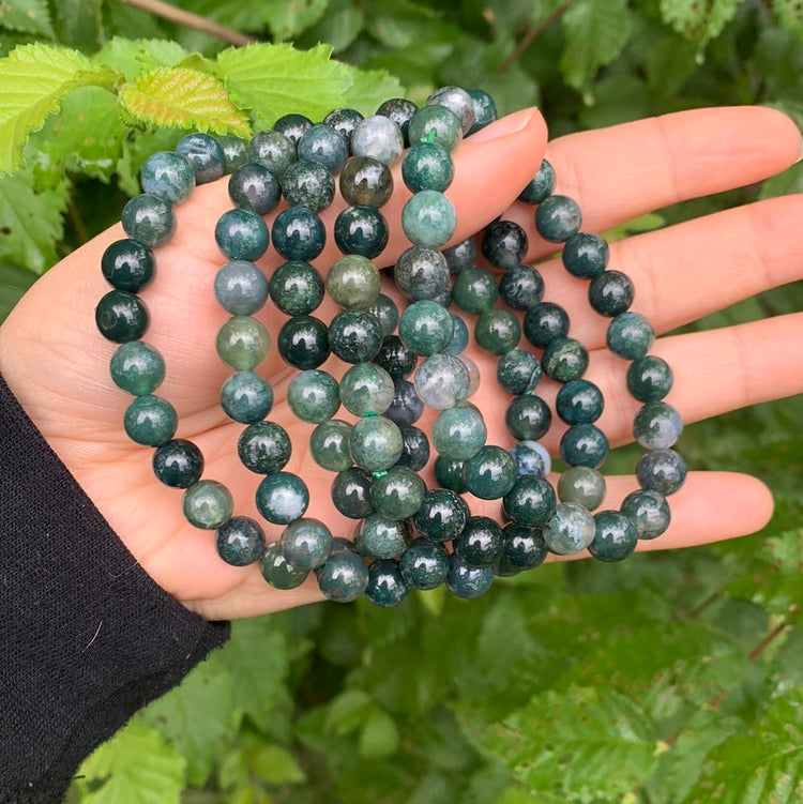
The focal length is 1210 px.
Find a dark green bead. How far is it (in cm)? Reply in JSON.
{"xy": [263, 448], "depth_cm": 18.6}
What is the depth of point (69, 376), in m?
0.188
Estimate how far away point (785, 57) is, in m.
0.239
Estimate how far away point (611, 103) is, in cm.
24.8
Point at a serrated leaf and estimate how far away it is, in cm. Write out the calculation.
Location: (284, 80)
Edge pixels: (218, 72), (348, 88)
Size in pixels = √((348 - 218)² + (88 - 72)²) = 131 px
True size ≈ 2.1 cm
Depth = focal length × true size / size in pixels = 1210 × 2.1 / 131 = 19.4 cm
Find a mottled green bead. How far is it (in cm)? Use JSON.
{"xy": [243, 343], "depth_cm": 18.3}
